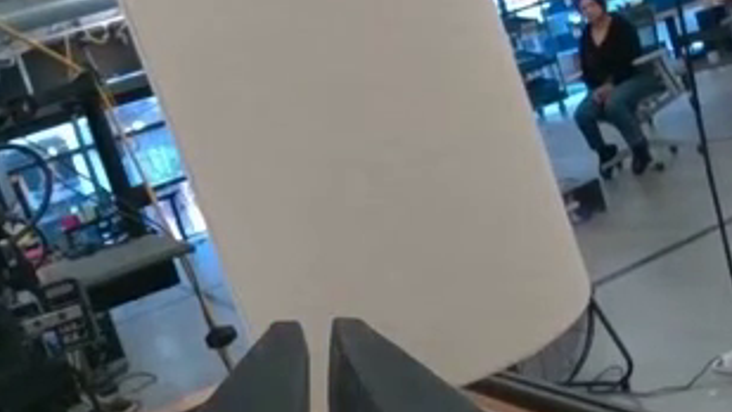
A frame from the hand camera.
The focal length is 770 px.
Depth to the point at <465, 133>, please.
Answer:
Looks like 30.4 centimeters.
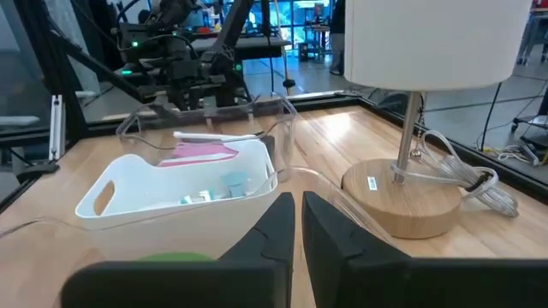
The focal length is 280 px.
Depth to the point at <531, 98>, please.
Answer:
Looks like 318.5 centimeters.
